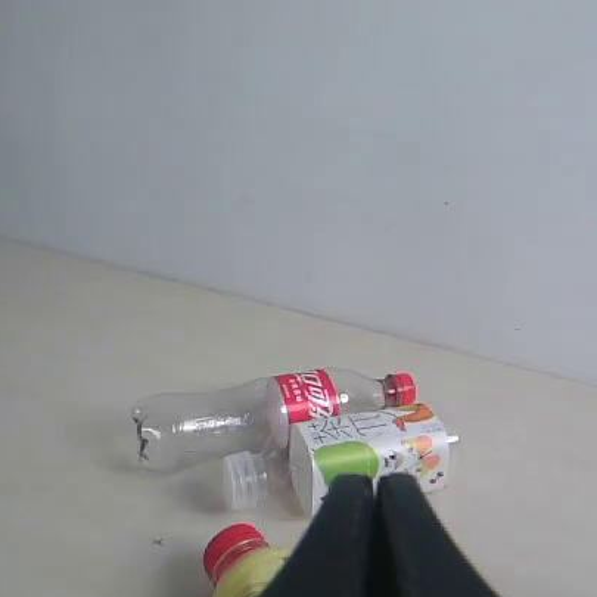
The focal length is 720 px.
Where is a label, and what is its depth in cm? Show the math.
Location: (308, 391)
Opposite edges: (284, 400), (336, 390)
Size in pixels = sqrt((336 - 284)^2 + (400 - 390)^2) = 53 px
True size: about 4.5 cm
Depth = focal length * true size / size in pixels = 720 * 4.5 / 53 = 61.1 cm
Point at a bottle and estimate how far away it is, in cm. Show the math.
Location: (184, 428)
Opposite edges: (138, 436), (414, 389)
Size in pixels = sqrt((414 - 138)^2 + (436 - 389)^2) = 280 px
True size: about 23.6 cm
Depth = focal length * true size / size in pixels = 720 * 23.6 / 280 = 60.7 cm
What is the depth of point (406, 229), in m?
0.757
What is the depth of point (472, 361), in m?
0.774
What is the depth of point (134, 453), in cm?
59.8
